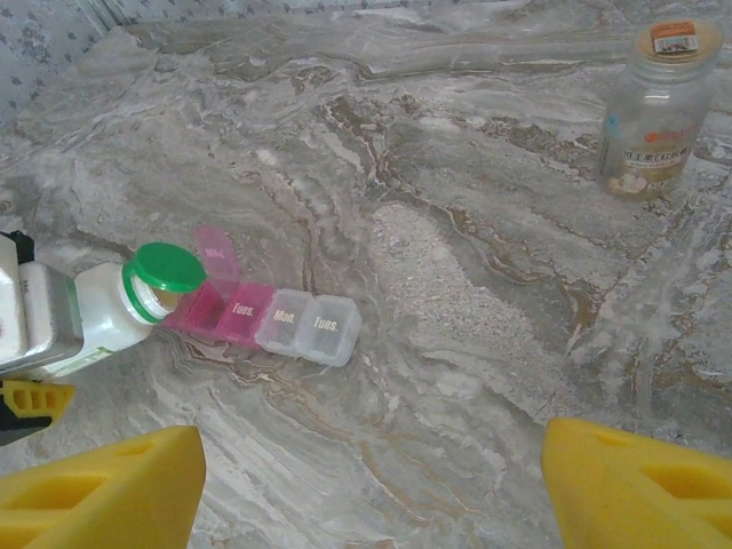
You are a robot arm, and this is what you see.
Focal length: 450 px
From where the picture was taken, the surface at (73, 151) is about 50 centimeters away.
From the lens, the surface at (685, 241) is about 26 centimeters away.
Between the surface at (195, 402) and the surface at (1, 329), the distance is 13 centimeters.
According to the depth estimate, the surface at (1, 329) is 18 centimeters from the camera.
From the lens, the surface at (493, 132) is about 36 centimeters away.
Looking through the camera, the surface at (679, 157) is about 26 centimeters away.
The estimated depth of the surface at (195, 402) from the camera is 28 centimeters.
